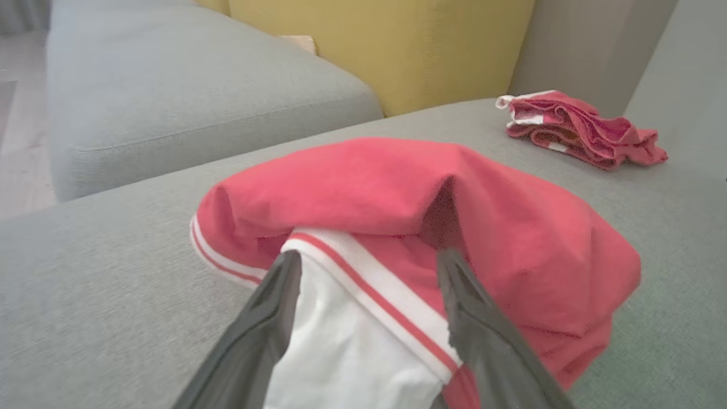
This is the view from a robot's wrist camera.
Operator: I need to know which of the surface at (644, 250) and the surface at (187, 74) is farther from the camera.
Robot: the surface at (187, 74)
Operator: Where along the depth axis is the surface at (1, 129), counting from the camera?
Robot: 1.236 m
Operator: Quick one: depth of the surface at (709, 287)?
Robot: 0.248 m
